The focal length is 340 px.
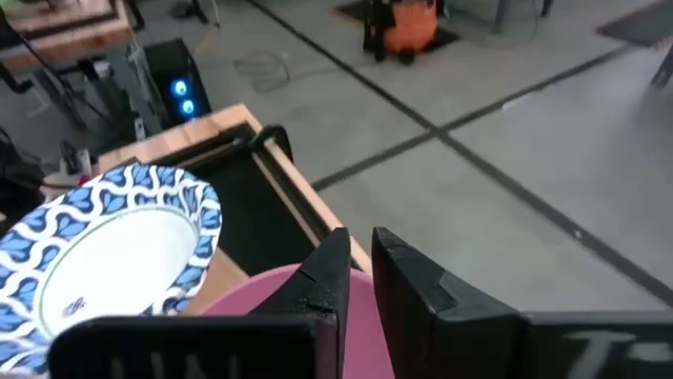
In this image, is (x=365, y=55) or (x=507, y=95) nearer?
(x=507, y=95)

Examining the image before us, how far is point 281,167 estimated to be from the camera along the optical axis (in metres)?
0.611

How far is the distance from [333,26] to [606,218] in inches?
108.78

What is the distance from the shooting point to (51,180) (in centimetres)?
62.3

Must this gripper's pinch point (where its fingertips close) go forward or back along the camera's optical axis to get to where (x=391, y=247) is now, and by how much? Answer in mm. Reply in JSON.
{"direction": "back", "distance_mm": 21}

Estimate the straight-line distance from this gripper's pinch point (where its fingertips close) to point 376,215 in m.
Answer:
1.503

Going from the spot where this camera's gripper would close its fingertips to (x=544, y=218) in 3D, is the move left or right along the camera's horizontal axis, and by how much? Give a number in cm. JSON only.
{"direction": "right", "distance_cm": 90.4}

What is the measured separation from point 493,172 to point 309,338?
187.1cm

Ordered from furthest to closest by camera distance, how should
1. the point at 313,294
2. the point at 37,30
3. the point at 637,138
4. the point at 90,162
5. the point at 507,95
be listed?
the point at 507,95 > the point at 637,138 > the point at 37,30 > the point at 90,162 > the point at 313,294

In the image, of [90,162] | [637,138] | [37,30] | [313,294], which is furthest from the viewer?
[637,138]

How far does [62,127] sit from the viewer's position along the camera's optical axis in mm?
2087

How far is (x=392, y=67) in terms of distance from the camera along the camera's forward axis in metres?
2.594

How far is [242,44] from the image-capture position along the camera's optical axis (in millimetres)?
3243

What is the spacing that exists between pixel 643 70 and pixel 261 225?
9.313 feet

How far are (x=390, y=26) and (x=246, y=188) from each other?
233.6 cm

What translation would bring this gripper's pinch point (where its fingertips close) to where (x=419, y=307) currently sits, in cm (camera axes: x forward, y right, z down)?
(-4.2, 0.6, 0.5)

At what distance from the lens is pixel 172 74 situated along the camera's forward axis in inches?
71.41

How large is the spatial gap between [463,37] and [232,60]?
1.980 meters

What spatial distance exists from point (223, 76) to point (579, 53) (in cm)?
271.7

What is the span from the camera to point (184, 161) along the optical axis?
0.649 metres

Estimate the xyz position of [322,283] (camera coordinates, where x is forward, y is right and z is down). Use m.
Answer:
(0.069, -0.003, 0.019)

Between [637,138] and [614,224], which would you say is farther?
[637,138]

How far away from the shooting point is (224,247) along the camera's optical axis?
0.510 meters

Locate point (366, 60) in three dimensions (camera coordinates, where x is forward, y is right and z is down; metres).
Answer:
(2.726, 0.249, -1.025)

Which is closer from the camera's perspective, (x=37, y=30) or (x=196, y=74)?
(x=37, y=30)

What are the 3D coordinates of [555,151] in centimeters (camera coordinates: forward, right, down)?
(177.9, 115.6, -20.0)

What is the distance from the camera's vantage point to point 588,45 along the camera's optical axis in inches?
98.74
